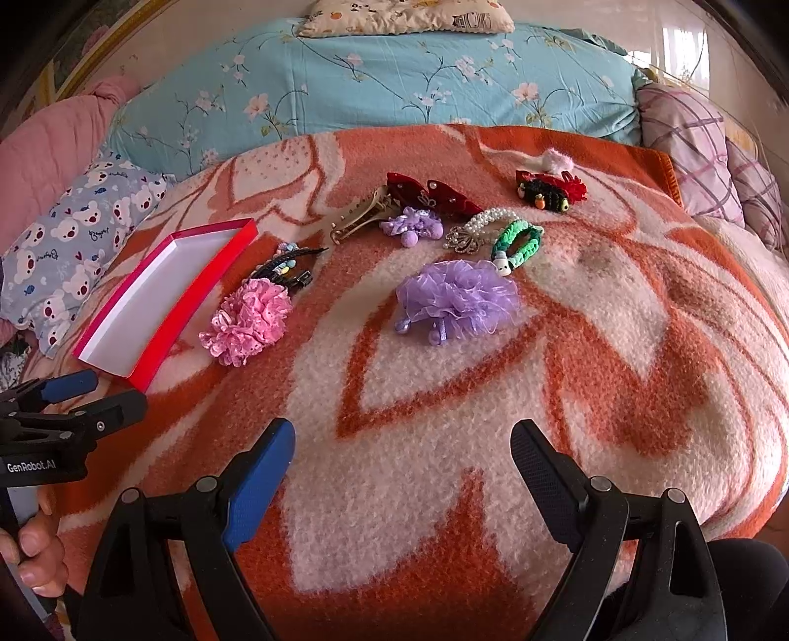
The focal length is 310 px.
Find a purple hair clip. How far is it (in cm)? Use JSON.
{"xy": [464, 297], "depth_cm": 17.4}
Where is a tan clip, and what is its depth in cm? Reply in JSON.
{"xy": [376, 208], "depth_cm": 34.2}
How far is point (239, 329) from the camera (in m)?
0.216
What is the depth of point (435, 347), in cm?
19.4
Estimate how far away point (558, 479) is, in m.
0.071
